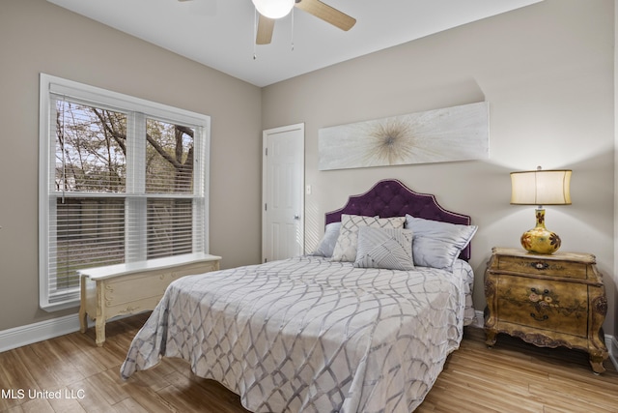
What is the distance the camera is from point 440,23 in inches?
119

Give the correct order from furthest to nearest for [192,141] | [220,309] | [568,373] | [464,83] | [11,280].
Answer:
[192,141]
[464,83]
[11,280]
[568,373]
[220,309]

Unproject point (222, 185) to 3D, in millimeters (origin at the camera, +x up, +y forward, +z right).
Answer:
(272, 4160, -1105)

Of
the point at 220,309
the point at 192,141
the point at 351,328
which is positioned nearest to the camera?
the point at 351,328

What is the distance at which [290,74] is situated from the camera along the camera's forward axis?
13.9 feet

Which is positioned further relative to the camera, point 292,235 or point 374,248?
point 292,235

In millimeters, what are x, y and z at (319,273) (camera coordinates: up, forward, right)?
(-498, 2430, 76)

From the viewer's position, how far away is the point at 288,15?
2.87m

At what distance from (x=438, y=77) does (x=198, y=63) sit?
8.87ft

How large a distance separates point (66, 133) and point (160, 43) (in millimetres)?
1330

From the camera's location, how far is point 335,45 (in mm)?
3441

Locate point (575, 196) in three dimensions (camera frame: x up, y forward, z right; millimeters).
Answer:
(76, 2555, 2097)

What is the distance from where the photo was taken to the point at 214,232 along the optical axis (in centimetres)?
405

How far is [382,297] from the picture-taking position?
178 centimetres

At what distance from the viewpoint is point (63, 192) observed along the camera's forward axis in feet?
9.24

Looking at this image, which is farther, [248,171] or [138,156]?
[248,171]

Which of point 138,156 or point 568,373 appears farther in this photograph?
point 138,156

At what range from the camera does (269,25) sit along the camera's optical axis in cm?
240

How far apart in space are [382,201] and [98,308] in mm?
2763

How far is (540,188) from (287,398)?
225cm

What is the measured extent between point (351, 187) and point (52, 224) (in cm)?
289

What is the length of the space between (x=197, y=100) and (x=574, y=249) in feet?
13.1

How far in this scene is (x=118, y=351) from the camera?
98.7 inches
